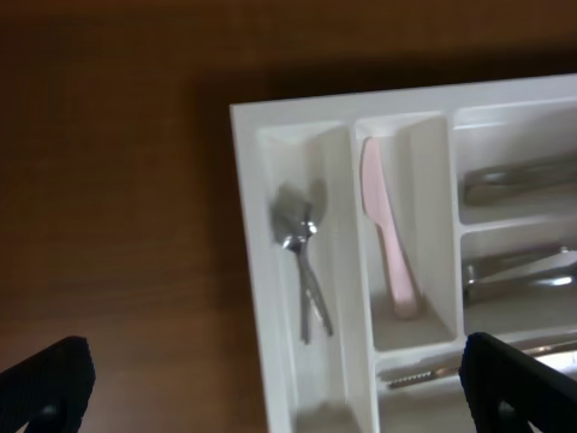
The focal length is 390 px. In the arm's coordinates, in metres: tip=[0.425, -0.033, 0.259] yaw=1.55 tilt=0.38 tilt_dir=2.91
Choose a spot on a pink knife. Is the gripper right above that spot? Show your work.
Pink knife: at (373, 179)
Where the gripper would land: (256, 235)
Offset right in the picture ≈ 0.110 m
Offset up in the picture ≈ 0.046 m
Picture right, in the arm's axes = (cos(yaw), sin(yaw)) = (cos(1.55), sin(1.55)) = (0.021, 1.000)
Picture up, in the arm's axes = (-sin(yaw), cos(yaw)) = (-1.000, 0.021)
Move = offset right × picture right + offset up × picture up = 0.110 × (0.021, 1.000) + 0.046 × (-1.000, 0.021) = (-0.044, 0.111) m
New position = tip + move = (0.425, -0.033) + (-0.044, 0.111) = (0.381, 0.078) m
Distance to move = √((-0.044)² + 0.111²) = 0.119 m
Lined up (within 0.02 m)? 0.119 ≥ 0.02, so no
